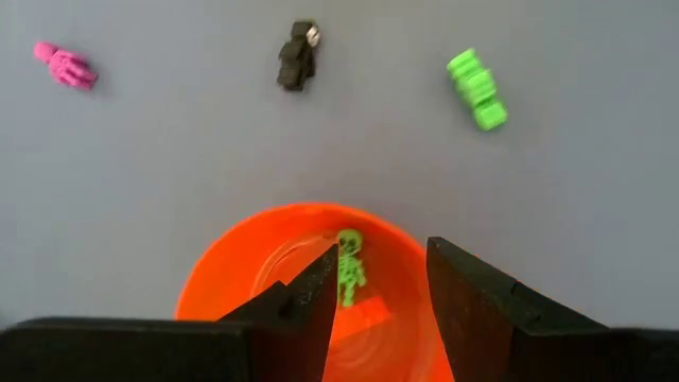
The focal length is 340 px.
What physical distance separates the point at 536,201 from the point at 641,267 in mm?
52

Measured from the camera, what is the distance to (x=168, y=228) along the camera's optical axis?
19.3 cm

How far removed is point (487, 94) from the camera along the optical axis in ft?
0.476

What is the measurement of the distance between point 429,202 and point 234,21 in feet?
0.462

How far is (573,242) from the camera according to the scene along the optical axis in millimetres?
155

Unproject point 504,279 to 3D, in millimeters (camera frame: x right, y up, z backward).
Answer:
(36, -19, -75)

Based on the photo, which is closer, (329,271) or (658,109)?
(329,271)

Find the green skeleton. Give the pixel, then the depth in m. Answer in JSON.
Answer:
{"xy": [348, 268], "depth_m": 0.155}

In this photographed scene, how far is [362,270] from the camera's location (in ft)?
0.528

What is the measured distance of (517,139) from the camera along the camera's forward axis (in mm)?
159

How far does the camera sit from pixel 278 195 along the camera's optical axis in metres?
0.181

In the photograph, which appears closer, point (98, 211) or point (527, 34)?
point (527, 34)

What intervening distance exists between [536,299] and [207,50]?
19.3cm

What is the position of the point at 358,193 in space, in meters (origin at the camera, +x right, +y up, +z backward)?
(0.008, 0.000, -0.173)

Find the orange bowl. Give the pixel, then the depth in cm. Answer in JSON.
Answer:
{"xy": [218, 287], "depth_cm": 15.5}

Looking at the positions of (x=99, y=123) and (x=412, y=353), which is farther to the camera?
(x=99, y=123)

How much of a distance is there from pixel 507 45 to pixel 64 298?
0.930 ft

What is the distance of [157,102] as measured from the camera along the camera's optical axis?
7.63 inches

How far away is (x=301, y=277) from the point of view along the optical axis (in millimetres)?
76
